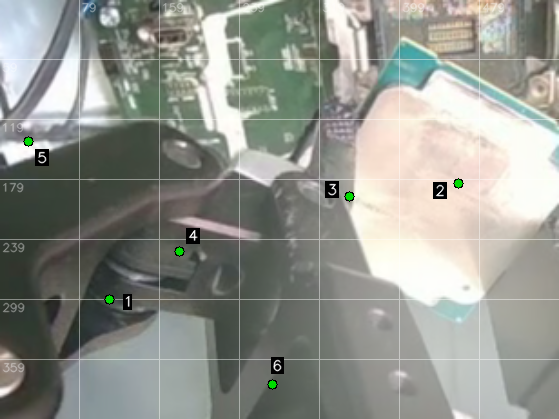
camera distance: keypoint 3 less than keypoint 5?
yes
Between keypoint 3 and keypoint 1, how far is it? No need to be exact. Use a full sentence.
A straight line from keypoint 1 to keypoint 3 would be 5 centimeters long.
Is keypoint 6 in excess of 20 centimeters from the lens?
no
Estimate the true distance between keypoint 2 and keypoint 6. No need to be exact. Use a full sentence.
Taking depth into account, keypoint 2 and keypoint 6 are 7 centimeters apart.
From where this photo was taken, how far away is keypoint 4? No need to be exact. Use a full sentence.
The z-distance from the camera to keypoint 4 is 11 centimeters.
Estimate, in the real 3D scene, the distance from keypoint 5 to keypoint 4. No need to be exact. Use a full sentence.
From keypoint 5 to keypoint 4 it is 27 centimeters.
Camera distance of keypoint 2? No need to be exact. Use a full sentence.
The photo places keypoint 2 at a depth of 14 centimeters.
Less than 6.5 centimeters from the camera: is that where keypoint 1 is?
no
